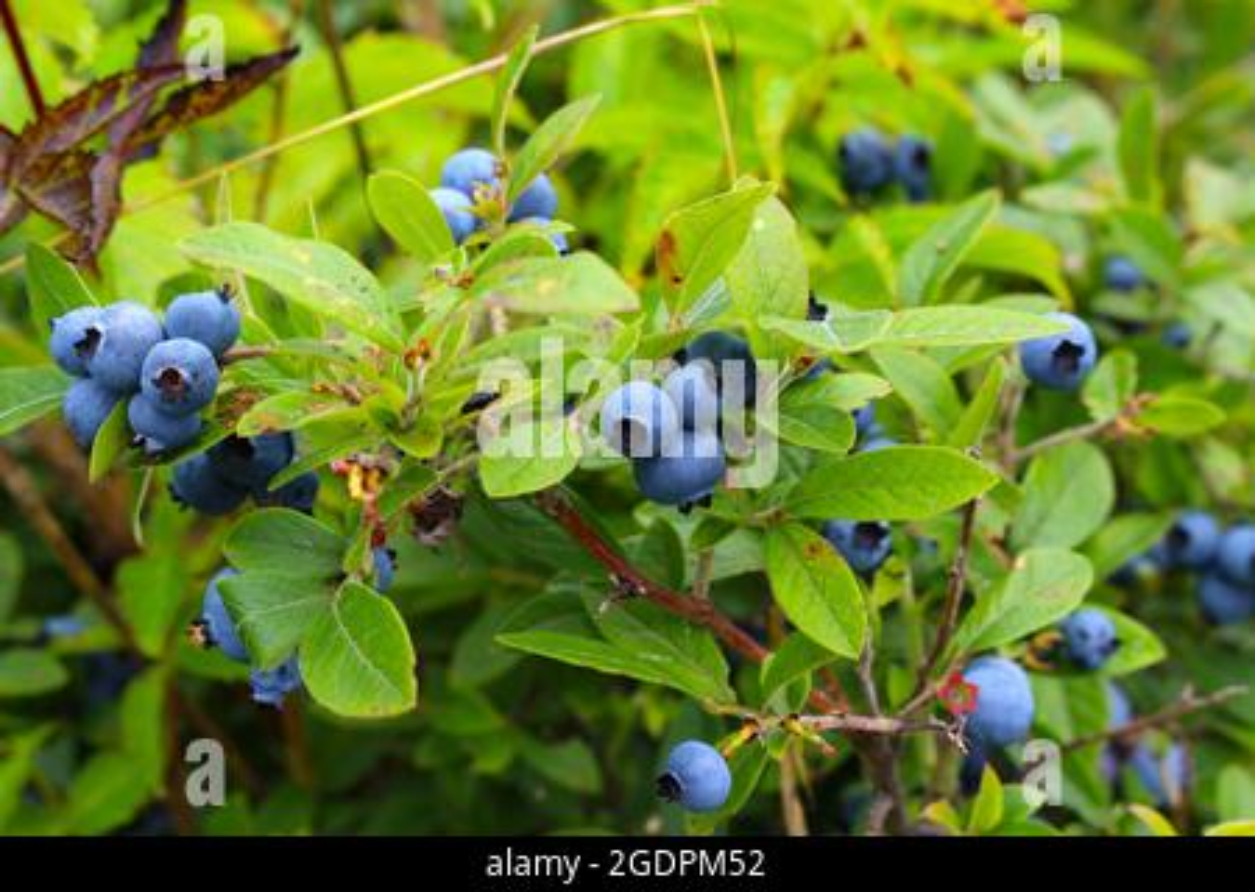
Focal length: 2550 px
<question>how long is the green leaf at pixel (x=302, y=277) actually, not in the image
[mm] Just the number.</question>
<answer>23</answer>
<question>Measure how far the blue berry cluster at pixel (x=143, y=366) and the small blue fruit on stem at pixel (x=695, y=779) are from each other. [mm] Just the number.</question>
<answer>71</answer>
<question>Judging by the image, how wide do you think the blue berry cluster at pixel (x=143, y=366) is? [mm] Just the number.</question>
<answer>18</answer>
